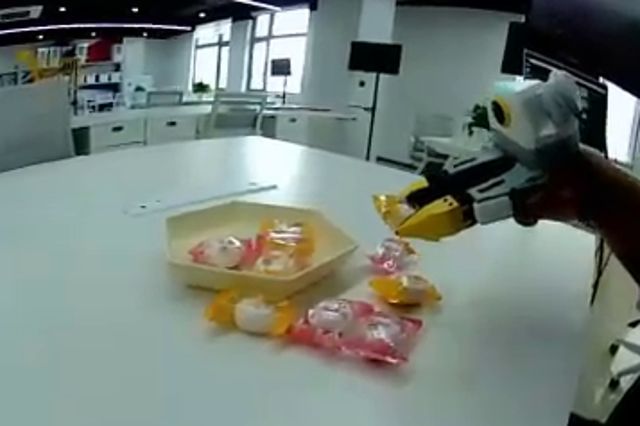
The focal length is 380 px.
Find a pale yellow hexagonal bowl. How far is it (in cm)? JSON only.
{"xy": [241, 217], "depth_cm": 48.5}
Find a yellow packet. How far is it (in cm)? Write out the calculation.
Position in the image: (244, 312)
Opposite edges: (210, 304), (292, 322)
Apparent span = √((292 − 210)² + (322 − 304)²) = 84 px
True span ≈ 6.7 cm
Distance from the camera = focal length × true span ÷ apparent span = 380 × 6.7 ÷ 84 = 30.3 cm
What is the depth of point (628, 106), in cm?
302.8
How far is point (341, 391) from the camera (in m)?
0.24
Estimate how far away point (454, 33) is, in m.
4.20
